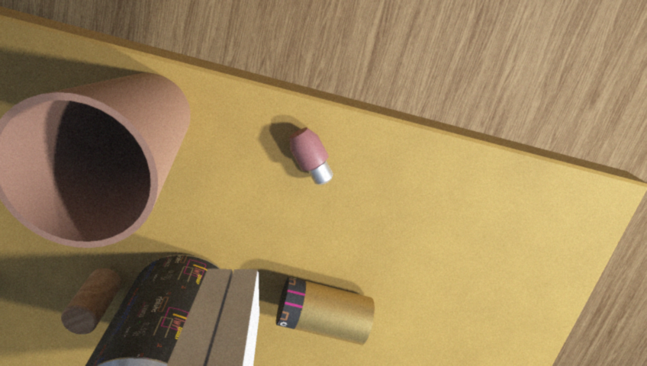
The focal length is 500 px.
**Give me the depth of the cup at column 91, row 157. Report lengths in cm. Answer in a sentence.**
The depth is 27.1 cm.

**quick q: the cylinder at column 91, row 301 under 80 cm from the cam? Write 1 for yes and 0 for no.**
1

**Tell me how far into the scene point column 9, row 205 sits, measured from the camera. Report lengths in cm. Tell me briefly.**
Roughly 21.2 cm.

**Say which is more distant from the camera: the can at column 152, row 313 or point column 610, row 72. Answer in a sentence.**
The farther one is point column 610, row 72.

**I need to know which is nearer the camera, the battery at column 325, row 311 or point column 28, row 5. Answer in a sentence.**
The nearer one is the battery at column 325, row 311.

